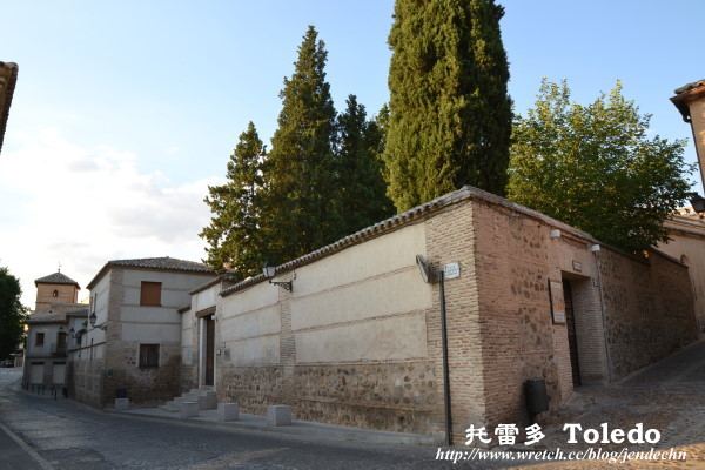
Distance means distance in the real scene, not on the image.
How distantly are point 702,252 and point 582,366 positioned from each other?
19.3 m

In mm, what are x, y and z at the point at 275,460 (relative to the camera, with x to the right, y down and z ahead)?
(-1204, 3521, 7617)

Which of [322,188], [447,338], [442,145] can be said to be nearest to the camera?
[447,338]

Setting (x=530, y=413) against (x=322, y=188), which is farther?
(x=322, y=188)

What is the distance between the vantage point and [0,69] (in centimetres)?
749

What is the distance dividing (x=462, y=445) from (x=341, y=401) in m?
3.83

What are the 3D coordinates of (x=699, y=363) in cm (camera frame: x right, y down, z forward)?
(927, 344, 1300)

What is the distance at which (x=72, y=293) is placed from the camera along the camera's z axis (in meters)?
65.6

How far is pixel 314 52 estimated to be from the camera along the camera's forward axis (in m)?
25.2

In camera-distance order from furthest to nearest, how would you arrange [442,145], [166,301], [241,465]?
[166,301]
[442,145]
[241,465]

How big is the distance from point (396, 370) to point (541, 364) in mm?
2776

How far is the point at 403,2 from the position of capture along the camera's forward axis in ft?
48.1

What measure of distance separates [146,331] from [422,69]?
746 inches

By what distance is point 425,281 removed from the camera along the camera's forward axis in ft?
29.9

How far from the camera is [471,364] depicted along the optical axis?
8.19 m

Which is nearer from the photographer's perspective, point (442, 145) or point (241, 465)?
point (241, 465)

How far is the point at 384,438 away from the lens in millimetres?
8977

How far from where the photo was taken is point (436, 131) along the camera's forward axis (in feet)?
44.2

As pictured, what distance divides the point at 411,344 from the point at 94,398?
21761 millimetres

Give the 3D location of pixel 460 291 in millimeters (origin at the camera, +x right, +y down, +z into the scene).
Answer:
(1907, 1011, 8633)

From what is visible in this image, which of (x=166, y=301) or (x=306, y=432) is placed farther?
(x=166, y=301)

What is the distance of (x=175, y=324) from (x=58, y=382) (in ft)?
103

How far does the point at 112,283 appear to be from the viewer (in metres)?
24.3
